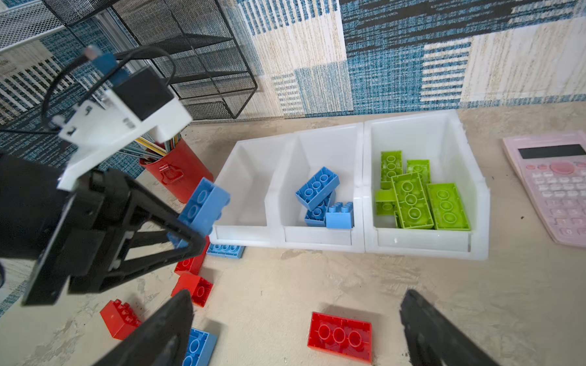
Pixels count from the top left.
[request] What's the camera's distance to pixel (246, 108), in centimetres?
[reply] approximately 66.2 centimetres
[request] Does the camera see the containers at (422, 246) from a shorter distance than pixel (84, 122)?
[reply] no
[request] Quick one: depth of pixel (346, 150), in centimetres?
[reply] approximately 37.8 centimetres
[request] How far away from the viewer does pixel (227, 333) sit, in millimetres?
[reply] approximately 290 millimetres
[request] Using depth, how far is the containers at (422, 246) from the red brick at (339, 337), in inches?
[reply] approximately 5.0 inches
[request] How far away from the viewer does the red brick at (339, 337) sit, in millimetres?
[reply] approximately 230 millimetres
